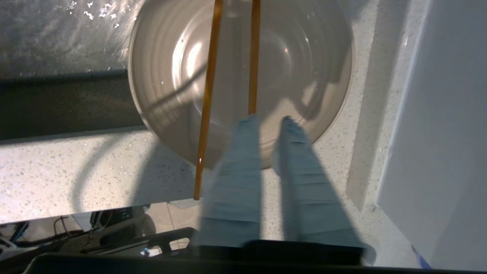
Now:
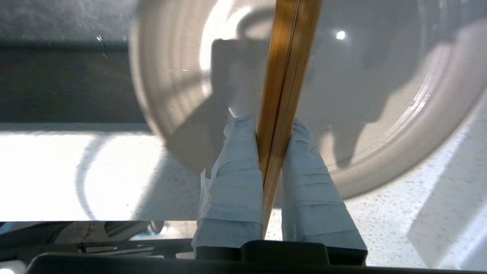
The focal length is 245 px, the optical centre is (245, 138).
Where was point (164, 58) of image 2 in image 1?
[148, 76]
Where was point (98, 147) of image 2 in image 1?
[103, 146]
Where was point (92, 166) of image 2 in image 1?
[98, 164]
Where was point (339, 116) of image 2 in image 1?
[272, 104]
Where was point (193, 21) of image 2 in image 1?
[165, 51]
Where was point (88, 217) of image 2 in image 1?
[96, 207]
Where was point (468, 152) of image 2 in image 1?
[364, 119]
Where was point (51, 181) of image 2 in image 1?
[66, 180]
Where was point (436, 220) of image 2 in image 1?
[357, 173]
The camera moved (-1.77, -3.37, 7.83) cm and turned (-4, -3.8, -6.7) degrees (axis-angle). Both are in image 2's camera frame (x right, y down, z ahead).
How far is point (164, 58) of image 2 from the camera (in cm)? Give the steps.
Same point in image 1: (148, 76)
Lens distortion: small
With the camera's turn undone = (148, 76) rotated by (4, 3.8, 6.7) degrees = (173, 49)
Parallax in x = 173 - 164 = 9 px, too small to triangulate
Depth by eye ≈ 14.4 cm
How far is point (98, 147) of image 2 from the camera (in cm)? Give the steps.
Same point in image 1: (103, 146)
Lens distortion: small
With the camera's turn undone = (103, 146) rotated by (4, 3.8, 6.7) degrees = (125, 114)
Parallax in y = 114 - 147 = -33 px
Pixels from centre = 114 - 138 = -24 px
Depth = (focal length · move down - pixels from centre · move ahead) / parallax = (245 · (-3.37) - (-24) · 7.83) / (-33) = (-825.65 - (-187.92)) / (-33) = -637.73 / (-33) = 19.3 cm
